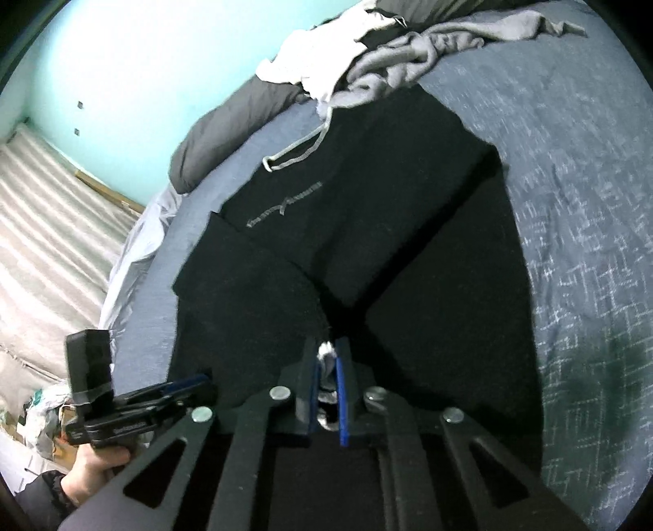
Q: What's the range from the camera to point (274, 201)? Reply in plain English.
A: It's 31.6 cm away.
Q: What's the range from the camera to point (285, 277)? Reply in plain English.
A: It's 20.6 cm away.
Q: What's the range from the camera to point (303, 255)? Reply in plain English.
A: It's 20.7 cm away.
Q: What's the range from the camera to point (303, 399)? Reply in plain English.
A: It's 7.8 cm away.
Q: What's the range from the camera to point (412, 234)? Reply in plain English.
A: It's 14.2 cm away.
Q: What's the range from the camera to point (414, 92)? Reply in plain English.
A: It's 21.3 cm away.
